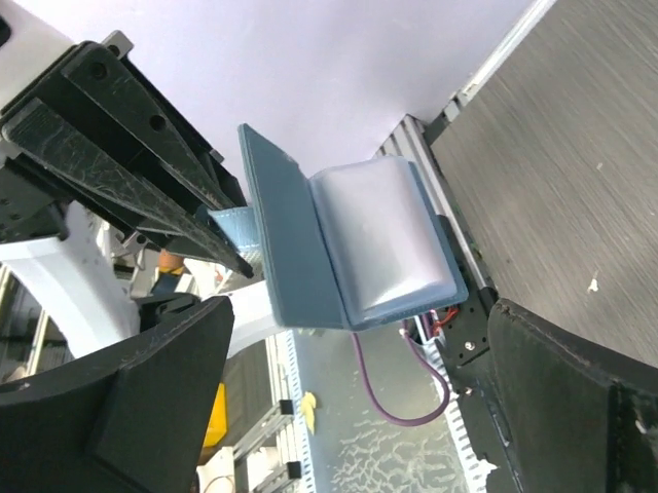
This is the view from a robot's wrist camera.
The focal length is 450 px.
### I need to know which is nearer the camera, the surface at (169, 96) or the surface at (532, 58). Format: JSON
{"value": "surface at (532, 58)"}

### How far is the surface at (608, 272) from where the picture was taken? Answer in metres. Format: JSON
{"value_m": 0.398}

### Of the surface at (136, 102) and the surface at (545, 316), which is a longer way from the camera? Format: JSON
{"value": "surface at (545, 316)"}

### Tell me the distance from the viewpoint to the surface at (86, 449). Answer in metres. Format: JSON
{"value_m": 0.075}

### Tell me the distance between the camera and the surface at (156, 49). Answer in metres. Format: JSON
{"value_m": 0.590}

### How far from the surface at (86, 449) is the surface at (156, 49)? Answer in metres. Format: JSON
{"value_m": 0.615}

